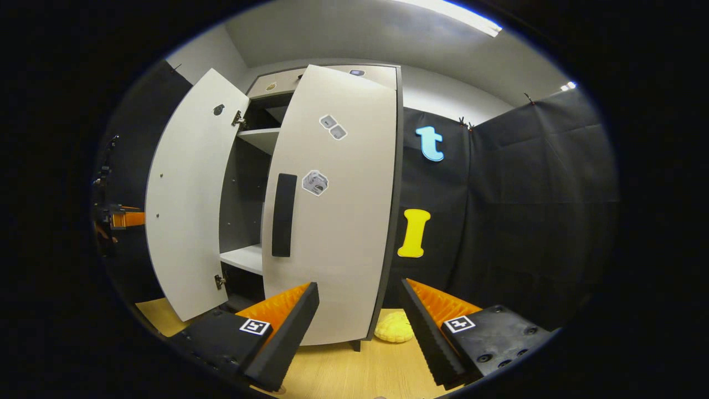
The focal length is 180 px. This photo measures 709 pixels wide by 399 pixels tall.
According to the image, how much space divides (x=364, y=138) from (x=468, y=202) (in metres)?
0.879

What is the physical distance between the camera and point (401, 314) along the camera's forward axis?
1.612 feet

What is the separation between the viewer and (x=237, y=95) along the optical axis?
0.371 m

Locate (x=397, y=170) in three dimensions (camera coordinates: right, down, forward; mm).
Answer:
(94, -85, 381)

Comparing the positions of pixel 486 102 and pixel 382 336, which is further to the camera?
pixel 486 102

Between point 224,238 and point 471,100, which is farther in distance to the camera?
point 471,100

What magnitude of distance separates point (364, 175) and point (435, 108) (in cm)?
118.6

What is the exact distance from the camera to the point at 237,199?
511 mm

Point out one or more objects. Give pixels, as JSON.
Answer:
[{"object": "black vertical bar handle", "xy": [284, 215]}]

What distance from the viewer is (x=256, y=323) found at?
0.060m

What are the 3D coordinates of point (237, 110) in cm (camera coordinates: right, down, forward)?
(-38.4, -34.7, 40.2)

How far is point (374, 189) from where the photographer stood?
1.225 ft

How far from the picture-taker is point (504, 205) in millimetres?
683

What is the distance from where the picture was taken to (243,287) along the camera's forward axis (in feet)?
1.698

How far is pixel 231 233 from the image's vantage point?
0.482 metres

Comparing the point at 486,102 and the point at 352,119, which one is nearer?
the point at 352,119

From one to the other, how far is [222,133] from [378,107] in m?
0.452

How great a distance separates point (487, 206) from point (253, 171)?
3.810 feet
